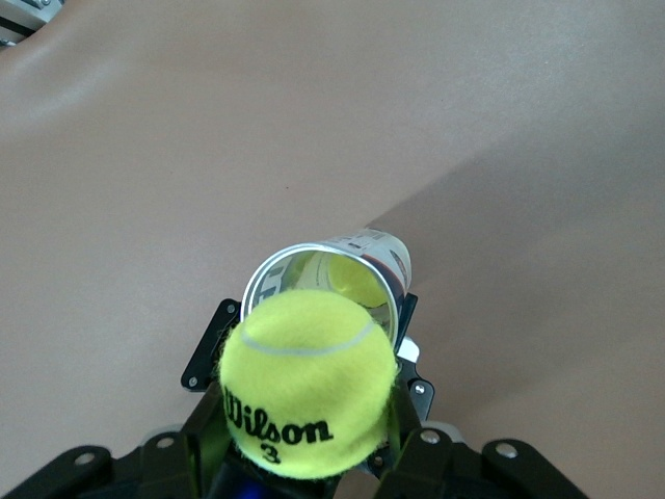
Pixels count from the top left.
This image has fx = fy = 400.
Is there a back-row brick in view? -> nope
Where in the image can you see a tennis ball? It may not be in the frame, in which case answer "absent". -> (x=309, y=384)
